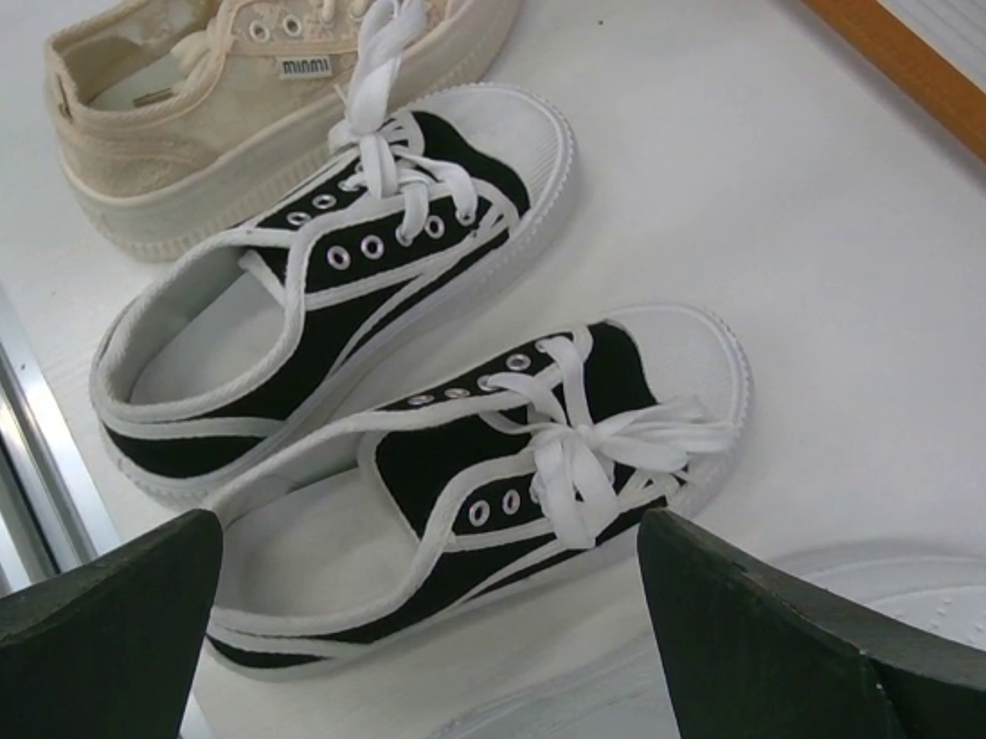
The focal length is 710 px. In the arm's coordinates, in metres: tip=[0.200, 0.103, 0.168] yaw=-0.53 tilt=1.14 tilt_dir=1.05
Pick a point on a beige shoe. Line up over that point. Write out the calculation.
Beige shoe: pixel (195, 106)
Going straight down, the gripper lands at: (430, 565)
Gap right in the picture ≈ -0.097 m
Gap up in the picture ≈ 0.183 m
Picture right, in the arm's axes = (cos(yaw), sin(yaw)) = (cos(-0.53), sin(-0.53)) = (0.863, -0.506)
Picture up, in the arm's axes = (-sin(yaw), cos(yaw)) = (0.506, 0.863)
Move = gap right * picture right + gap up * picture up = -0.097 * (0.863, -0.506) + 0.183 * (0.506, 0.863) = (0.009, 0.207) m
Goal = tip + move = (0.200, 0.103) + (0.009, 0.207) = (0.209, 0.310) m
Distance to move = sqrt(0.009^2 + 0.207^2) = 0.207 m
Lined up already (within 0.02 m)? 0.207 >= 0.02, so no
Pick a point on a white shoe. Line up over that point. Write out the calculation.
White shoe: pixel (430, 207)
Going straight down, the gripper lands at: (430, 565)
Gap right in the picture ≈ -0.001 m
Gap up in the picture ≈ 0.137 m
Picture right, in the arm's axes = (cos(yaw), sin(yaw)) = (cos(-0.53), sin(-0.53)) = (0.863, -0.506)
Picture up, in the arm's axes = (-sin(yaw), cos(yaw)) = (0.506, 0.863)
Move = gap right * picture right + gap up * picture up = -0.001 * (0.863, -0.506) + 0.137 * (0.506, 0.863) = (0.068, 0.119) m
Goal = tip + move = (0.200, 0.103) + (0.068, 0.119) = (0.268, 0.222) m
Distance to move = sqrt(0.068^2 + 0.119^2) = 0.137 m
Lined up already (within 0.02 m)? 0.137 >= 0.02, so no
